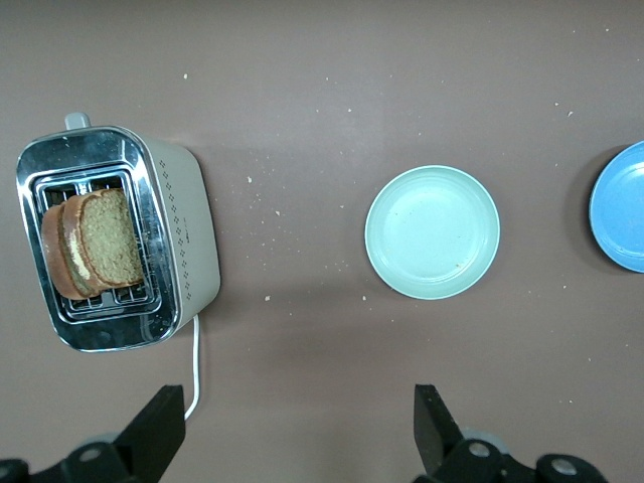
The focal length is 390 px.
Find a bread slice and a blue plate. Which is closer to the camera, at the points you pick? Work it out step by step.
Bread slice: pixel (97, 221), depth ~ 39.8 cm
Blue plate: pixel (433, 231), depth ~ 58.4 cm
Depths: 39.8 < 58.4
Closer to the camera: bread slice
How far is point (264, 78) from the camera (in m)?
0.568
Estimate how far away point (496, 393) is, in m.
0.623
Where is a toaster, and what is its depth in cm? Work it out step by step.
Position in the image: (86, 158)
Edge pixels: (94, 127), (149, 345)
Size in the image = sqrt((149 - 94)**2 + (345 - 127)**2) = 225 px
Physical size ~ 24.4 cm
Depth = focal length * physical size / size in the image = 390 * 24.4 / 225 = 42.3 cm
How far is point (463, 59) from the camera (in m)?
0.558
